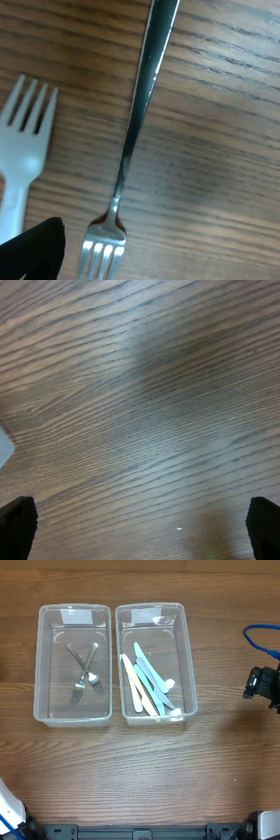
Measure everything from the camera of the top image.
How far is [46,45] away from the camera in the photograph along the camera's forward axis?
0.402 ft

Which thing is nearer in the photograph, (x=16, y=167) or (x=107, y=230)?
(x=16, y=167)

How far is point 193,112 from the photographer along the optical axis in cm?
12.5

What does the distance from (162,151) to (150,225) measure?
5.0 cm

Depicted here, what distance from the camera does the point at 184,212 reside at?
0.486ft

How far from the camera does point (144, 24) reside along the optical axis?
113mm

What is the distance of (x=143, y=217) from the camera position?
0.153 meters

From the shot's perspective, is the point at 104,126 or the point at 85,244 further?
the point at 85,244

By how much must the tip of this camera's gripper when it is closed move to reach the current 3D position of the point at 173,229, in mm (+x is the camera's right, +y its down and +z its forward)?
(7, 21, 60)

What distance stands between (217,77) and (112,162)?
0.070 metres

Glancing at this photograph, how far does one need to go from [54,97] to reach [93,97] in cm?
1.9

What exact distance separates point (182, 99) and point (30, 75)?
74 millimetres

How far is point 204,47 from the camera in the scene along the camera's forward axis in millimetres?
113

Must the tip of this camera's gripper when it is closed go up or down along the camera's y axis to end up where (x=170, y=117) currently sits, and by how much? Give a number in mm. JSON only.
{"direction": "up", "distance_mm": 45}

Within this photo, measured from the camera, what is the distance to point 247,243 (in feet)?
0.498

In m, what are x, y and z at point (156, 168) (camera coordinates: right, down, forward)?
(0.010, 0.016, 0.139)

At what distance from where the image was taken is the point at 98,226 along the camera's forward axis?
0.158 metres

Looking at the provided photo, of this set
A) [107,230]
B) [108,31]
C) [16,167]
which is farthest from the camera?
[107,230]

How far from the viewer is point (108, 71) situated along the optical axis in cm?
12.3

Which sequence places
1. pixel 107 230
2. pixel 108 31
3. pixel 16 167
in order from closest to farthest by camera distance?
1. pixel 108 31
2. pixel 16 167
3. pixel 107 230

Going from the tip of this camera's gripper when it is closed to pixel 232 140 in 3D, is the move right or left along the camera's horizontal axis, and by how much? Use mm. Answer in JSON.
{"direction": "right", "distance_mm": 35}

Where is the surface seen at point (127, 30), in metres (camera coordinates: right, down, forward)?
(-0.005, -0.049, 0.115)

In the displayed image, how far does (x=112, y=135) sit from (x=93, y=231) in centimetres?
6.5

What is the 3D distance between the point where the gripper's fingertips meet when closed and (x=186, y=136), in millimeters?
52

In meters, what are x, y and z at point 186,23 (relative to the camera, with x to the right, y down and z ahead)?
(0.021, -0.052, 0.111)

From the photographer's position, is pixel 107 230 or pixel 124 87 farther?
pixel 107 230
